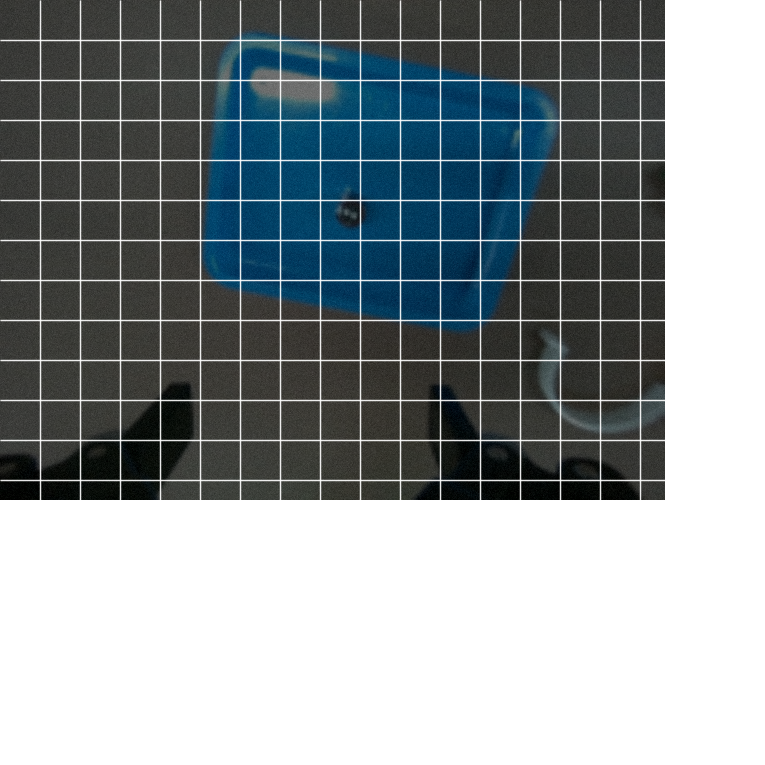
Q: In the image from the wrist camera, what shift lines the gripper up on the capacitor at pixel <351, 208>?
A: right by 1.0 in / up by 3.4 in
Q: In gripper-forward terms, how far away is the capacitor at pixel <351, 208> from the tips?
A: 10.0 in
